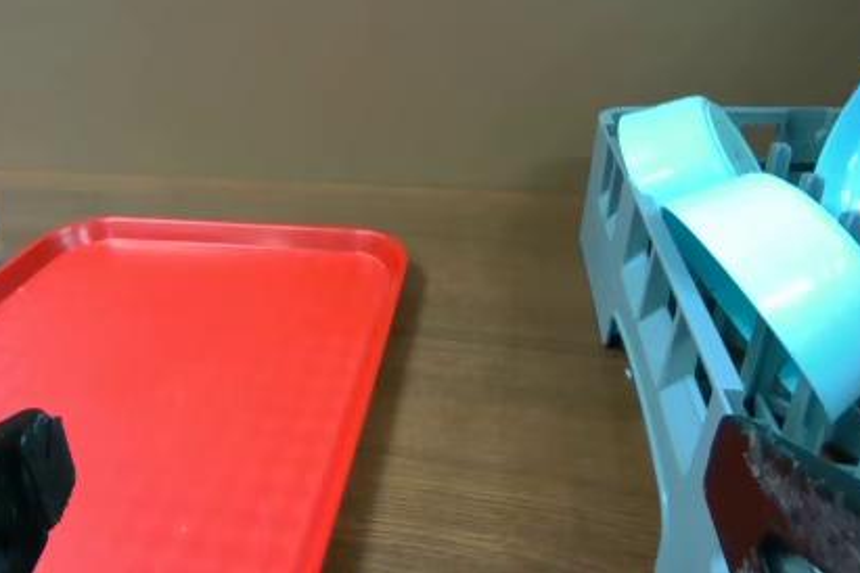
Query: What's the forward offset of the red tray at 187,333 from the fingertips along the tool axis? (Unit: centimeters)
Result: 29.1cm
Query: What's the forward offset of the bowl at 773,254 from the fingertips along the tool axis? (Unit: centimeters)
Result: 16.6cm
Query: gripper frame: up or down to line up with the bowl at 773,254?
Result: Down
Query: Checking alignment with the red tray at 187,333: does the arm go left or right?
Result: Left
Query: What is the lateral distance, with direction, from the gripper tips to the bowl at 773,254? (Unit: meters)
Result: Right 0.155m
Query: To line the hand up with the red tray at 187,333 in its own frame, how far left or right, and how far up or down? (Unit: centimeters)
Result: Left 12.9cm, then down 19.2cm
